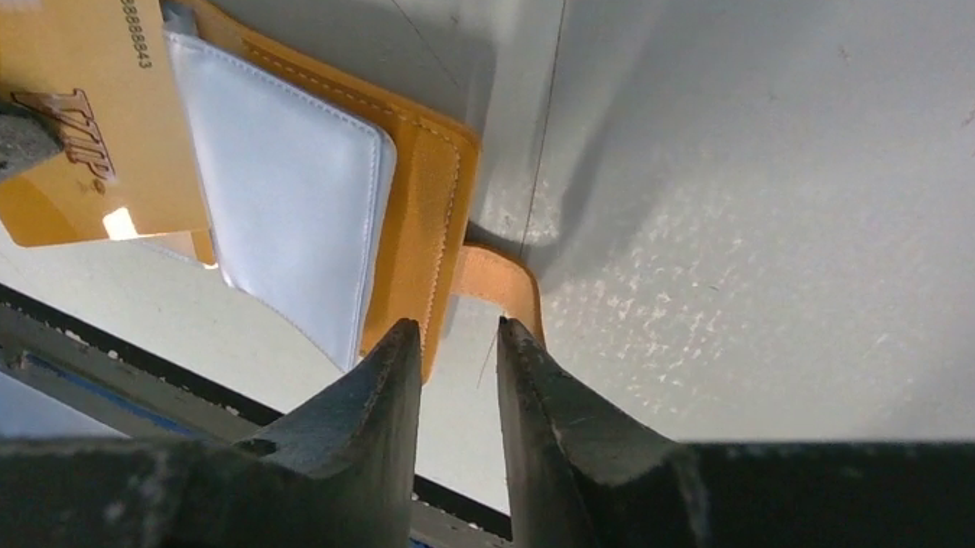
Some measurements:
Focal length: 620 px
Question: Measure the sideways offset of the gold card from the jaws. (in cm)
Answer: Left by 9.5 cm.

Question: How far does the TCP still need to travel forward to reach the level of the gold card (cm)?
Answer: About 4.3 cm.

